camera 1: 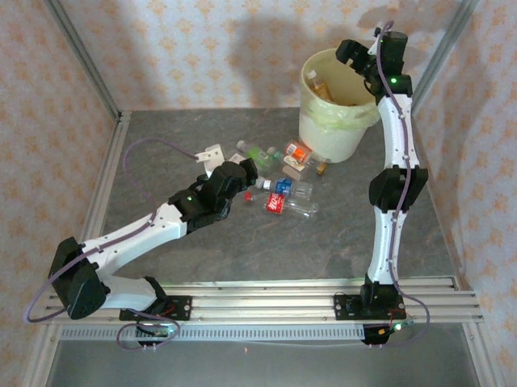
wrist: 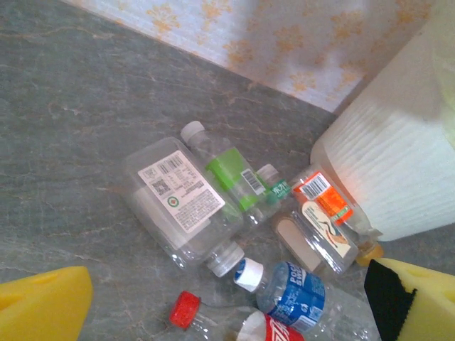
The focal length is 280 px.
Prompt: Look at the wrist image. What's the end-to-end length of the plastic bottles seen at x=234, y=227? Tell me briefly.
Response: That's around 6.3in.

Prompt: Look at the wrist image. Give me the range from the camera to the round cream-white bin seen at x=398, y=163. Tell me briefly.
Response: Roughly 13.4in.

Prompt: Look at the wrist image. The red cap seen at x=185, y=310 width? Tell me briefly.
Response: Roughly 0.8in.

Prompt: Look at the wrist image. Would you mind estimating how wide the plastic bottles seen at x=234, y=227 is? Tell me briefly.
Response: Maybe 3.4in.

